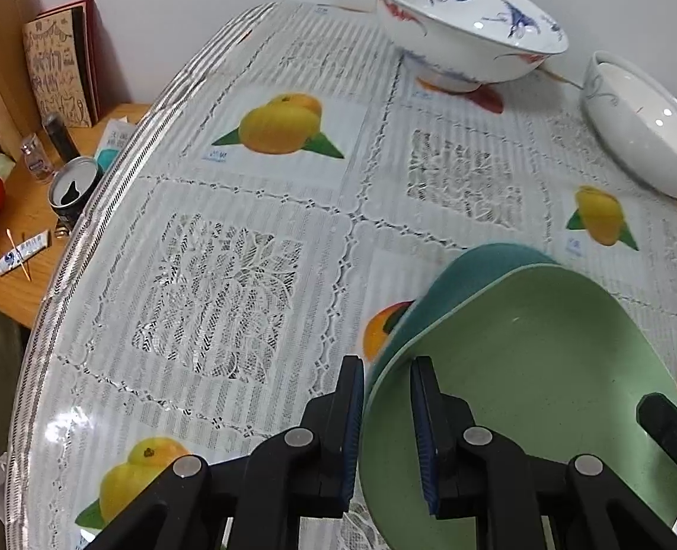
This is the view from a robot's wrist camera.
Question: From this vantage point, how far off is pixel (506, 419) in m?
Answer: 0.130

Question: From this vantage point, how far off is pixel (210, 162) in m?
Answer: 0.218

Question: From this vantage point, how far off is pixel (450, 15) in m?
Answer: 0.296

